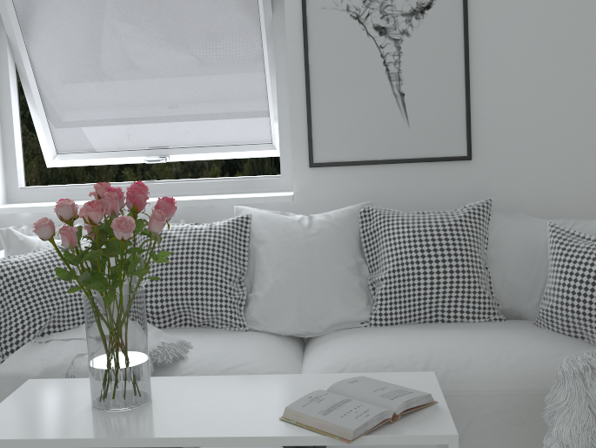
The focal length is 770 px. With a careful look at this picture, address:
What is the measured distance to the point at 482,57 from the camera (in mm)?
3406

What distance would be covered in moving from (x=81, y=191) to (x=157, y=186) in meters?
0.38

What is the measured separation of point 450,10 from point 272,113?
3.33 ft

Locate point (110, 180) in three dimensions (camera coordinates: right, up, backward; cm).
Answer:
(-196, 45, -800)

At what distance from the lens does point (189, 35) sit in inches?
144

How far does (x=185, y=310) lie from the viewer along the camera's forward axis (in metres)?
3.06

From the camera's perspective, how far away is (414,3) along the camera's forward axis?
3.38 m

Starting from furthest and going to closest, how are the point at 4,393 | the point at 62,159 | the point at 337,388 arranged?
the point at 62,159, the point at 4,393, the point at 337,388

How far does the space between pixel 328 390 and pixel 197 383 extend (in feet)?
1.35

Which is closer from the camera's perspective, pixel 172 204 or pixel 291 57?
pixel 172 204

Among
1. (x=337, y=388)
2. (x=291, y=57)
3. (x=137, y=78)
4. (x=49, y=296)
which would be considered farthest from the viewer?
(x=137, y=78)

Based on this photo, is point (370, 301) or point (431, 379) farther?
point (370, 301)

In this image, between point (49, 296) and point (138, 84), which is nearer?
point (49, 296)

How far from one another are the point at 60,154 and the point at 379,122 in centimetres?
176

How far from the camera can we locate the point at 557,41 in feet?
11.1

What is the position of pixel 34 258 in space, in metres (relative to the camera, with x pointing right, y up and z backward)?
(-1.02, -0.13, -2.95)

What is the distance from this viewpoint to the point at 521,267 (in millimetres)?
2994

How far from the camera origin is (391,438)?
181 cm

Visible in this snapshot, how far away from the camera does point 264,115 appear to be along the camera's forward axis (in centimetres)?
392

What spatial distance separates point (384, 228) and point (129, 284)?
1312 mm

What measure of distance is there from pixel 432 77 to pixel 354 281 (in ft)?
3.38

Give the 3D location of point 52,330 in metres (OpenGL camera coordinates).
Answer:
(-0.94, -0.41, -2.93)

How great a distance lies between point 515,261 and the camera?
3.00 metres
